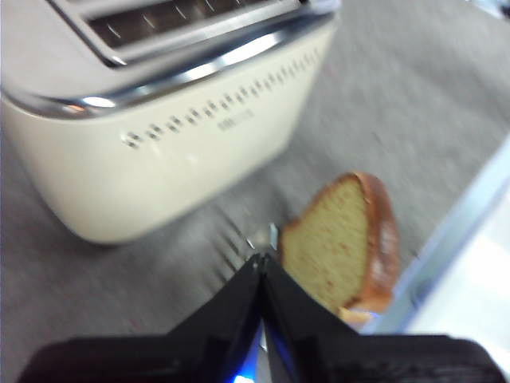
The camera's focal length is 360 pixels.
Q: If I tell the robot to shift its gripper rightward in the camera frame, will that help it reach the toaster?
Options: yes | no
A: no
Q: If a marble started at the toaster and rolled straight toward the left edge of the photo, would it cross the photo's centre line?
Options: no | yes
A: no
